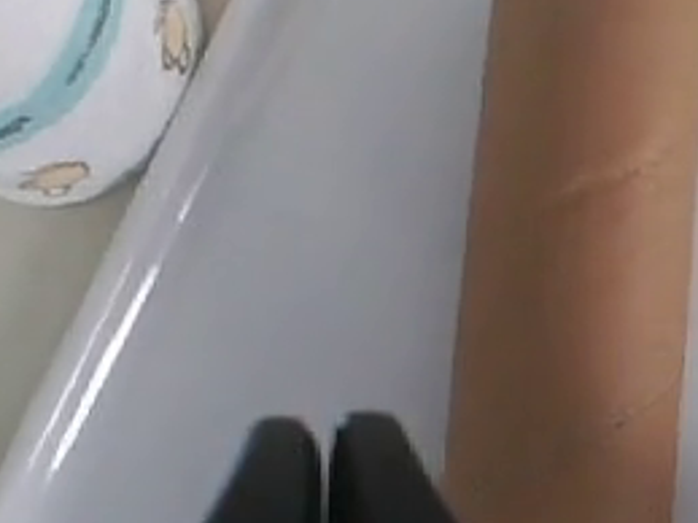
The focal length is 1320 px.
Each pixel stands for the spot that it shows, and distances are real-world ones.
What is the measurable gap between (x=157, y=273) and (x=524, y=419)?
0.376 ft

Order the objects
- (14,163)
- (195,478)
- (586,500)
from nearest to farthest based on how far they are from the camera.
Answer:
(586,500), (14,163), (195,478)

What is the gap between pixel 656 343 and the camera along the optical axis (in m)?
0.288

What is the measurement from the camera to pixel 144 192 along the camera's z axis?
35.2 centimetres

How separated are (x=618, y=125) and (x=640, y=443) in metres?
0.068

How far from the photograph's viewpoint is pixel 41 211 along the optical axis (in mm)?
366

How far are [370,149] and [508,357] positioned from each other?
0.267ft

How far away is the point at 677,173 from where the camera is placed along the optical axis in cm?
29.2

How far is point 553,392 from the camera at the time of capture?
0.937 feet

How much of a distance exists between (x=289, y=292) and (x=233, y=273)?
0.016 metres

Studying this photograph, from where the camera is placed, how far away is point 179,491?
1.141ft

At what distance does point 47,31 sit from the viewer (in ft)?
0.897

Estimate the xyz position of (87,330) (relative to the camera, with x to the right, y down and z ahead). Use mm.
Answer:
(-69, 18, 352)

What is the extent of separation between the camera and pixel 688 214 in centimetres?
29.7

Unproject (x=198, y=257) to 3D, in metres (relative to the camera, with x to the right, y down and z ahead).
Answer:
(-0.040, -0.001, 0.353)

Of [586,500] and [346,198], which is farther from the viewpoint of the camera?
[346,198]

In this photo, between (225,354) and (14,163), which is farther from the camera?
(225,354)

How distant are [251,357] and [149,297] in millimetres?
32

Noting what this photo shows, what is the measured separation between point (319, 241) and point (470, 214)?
0.053 metres

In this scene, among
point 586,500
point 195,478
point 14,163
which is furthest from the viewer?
point 195,478

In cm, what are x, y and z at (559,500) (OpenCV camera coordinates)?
(4.4, 5.0, 28.4)

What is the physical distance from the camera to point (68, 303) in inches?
14.20
